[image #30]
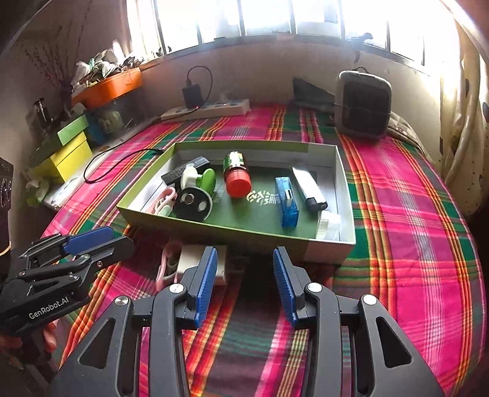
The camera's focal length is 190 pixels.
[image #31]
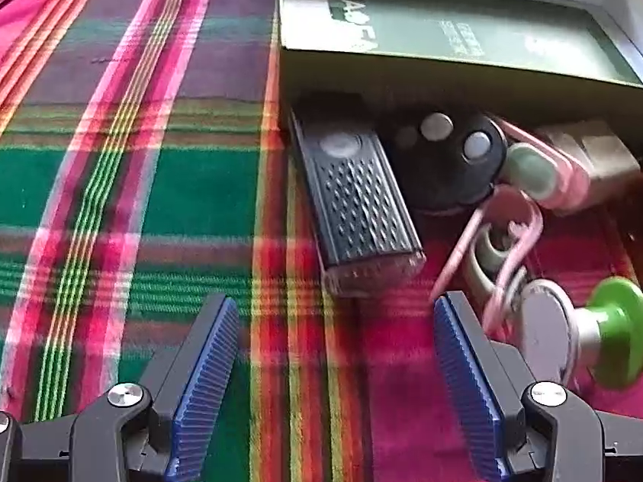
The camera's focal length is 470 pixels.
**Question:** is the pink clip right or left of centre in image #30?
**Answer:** left

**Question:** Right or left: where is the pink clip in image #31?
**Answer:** right

